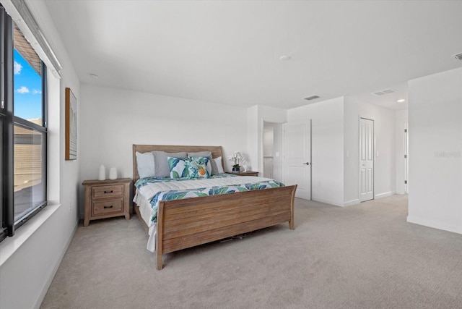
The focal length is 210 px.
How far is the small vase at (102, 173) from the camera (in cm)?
354.5
